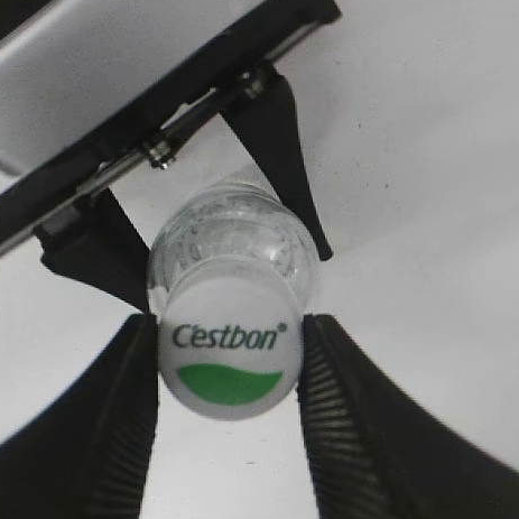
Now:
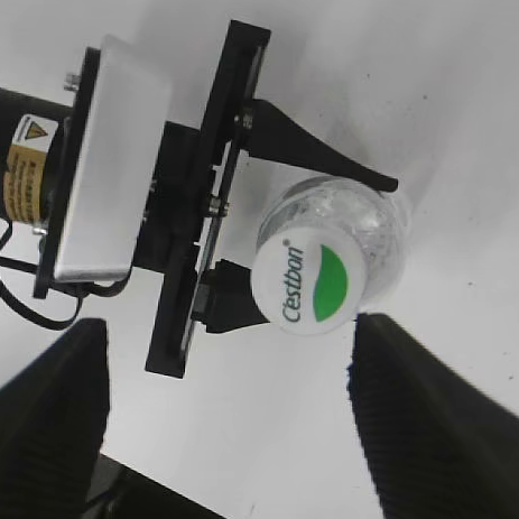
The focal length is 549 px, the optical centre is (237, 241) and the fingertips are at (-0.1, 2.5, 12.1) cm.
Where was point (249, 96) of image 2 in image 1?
[269, 61]
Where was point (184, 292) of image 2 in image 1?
[47, 202]
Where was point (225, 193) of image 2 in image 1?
[178, 145]
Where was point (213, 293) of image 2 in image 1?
[83, 229]
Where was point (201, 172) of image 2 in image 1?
[169, 102]
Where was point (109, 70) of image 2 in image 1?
out of view
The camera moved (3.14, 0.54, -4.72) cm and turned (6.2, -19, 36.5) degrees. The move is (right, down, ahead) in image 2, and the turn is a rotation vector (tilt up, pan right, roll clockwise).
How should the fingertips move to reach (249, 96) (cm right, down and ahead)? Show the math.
Match in image 1: (269, 61)
Lens distortion: small
Without the rotation = (269, 61) rotated by (-6.2, 19, -36.5) degrees = (345, 75)
Shift in x = 345 - 249 = 96 px
Pixels from centre = 345 - 237 = 108 px
Depth = (focal length * move right - pixels from centre * move ahead) / shift = (549 * 3.14 - 108 * (-4.72)) / 96 = (1723.86 - (-509.76)) / 96 = 2233.62 / 96 = 23.3 cm
Right of the camera = (x - centre x) * depth / focal length = (249 - 237) * 23.3 / 549 = 0.5 cm
Down from the camera = (y - centre y) * depth / focal length = (96 - 241) * 23.3 / 549 = -6.2 cm
From the fingertips = (right, down, depth) - fingertips = (0.5, -6.2, 23.3) - (-0.1, 2.5, 12.1) = (0.6, -8.7, 11.2) cm
Between the fingers? no
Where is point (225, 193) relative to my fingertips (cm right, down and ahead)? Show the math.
Match in image 1: (178, 145)
Lens distortion: small
Without the rotation = (178, 145) rotated by (-6.2, 19, -36.5) degrees = (322, 199)
Shift in x = 322 - 225 = 97 px
Pixels from centre = 322 - 237 = 85 px
Depth = (focal length * move right - pixels from centre * move ahead) / shift = (549 * 3.14 - 85 * (-4.72)) / 97 = (1723.86 - (-401.2)) / 97 = 2125.06 / 97 = 21.9 cm
Right of the camera = (x - centre x) * depth / focal length = (225 - 237) * 21.9 / 549 = -0.5 cm
Down from the camera = (y - centre y) * depth / focal length = (193 - 241) * 21.9 / 549 = -1.9 cm
From the fingertips = (right, down, depth) - fingertips = (-0.5, -1.9, 21.9) - (-0.1, 2.5, 12.1) = (-0.4, -4.4, 9.8) cm
Between the fingers? no
